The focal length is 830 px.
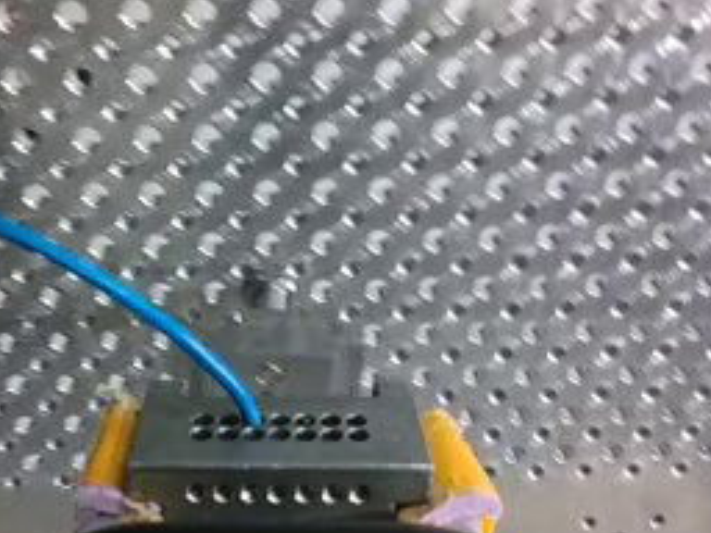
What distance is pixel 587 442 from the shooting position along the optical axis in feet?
1.16

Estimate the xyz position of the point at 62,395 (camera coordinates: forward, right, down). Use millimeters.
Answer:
(320, -116, 51)

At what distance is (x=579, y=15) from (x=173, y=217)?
0.481 ft

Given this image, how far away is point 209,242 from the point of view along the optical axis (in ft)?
0.98

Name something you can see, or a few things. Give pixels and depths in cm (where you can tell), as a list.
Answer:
- grey connector (281,445): 11.5 cm
- blue cable (4,226)

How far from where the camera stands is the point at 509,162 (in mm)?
293

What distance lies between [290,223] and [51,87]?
0.301 feet

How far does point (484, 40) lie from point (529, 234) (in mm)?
71

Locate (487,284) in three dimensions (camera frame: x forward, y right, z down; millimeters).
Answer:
(316, 48, 7)

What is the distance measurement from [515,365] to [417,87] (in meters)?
0.12

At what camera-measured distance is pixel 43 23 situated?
25.8 cm

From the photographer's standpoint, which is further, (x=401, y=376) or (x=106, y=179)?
(x=401, y=376)

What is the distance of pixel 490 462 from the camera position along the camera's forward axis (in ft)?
1.16

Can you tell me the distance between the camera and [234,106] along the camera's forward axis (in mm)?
278

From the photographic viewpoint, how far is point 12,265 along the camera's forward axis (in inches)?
11.56

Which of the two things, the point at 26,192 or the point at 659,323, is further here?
the point at 659,323

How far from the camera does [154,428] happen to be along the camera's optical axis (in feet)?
0.39
